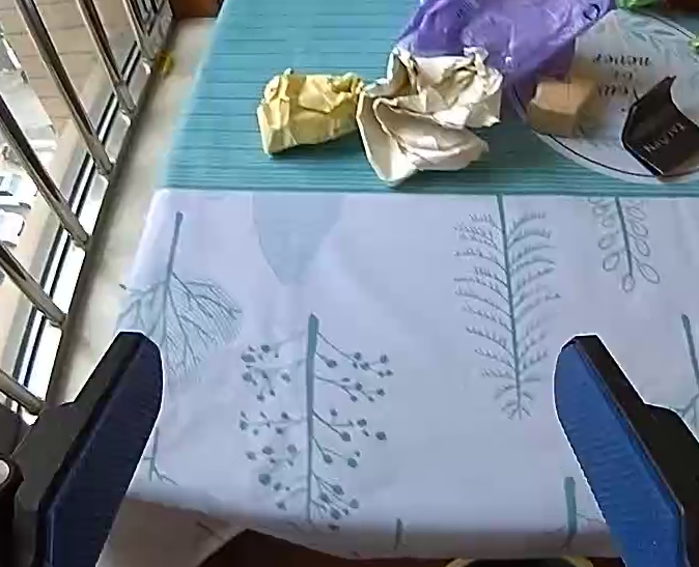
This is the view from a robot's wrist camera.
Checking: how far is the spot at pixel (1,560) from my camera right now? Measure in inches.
Its depth is about 2.7 inches.

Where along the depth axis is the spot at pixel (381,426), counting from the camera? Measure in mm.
About 342 millimeters.

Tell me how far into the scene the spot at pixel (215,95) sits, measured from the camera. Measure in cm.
46.8 centimeters from the camera.

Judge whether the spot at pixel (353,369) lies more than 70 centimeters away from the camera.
No.

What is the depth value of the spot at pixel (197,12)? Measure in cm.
103.7 centimeters from the camera.

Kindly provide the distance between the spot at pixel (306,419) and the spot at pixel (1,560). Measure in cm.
Close to 28.3 centimeters.

